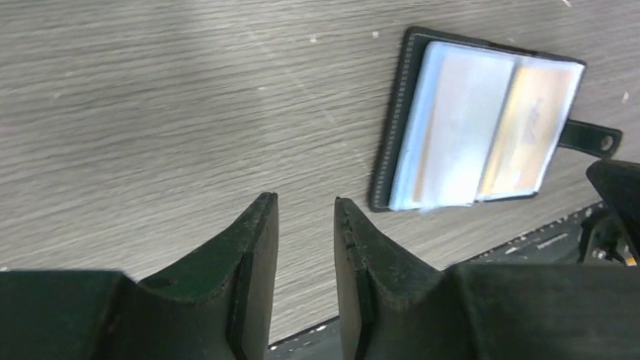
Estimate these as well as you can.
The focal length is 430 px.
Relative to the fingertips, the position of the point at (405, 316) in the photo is lower.
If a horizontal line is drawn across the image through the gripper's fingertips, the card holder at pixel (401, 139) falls above it.
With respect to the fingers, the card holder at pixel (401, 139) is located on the right.
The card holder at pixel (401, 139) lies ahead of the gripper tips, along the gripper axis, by 7.5 cm.
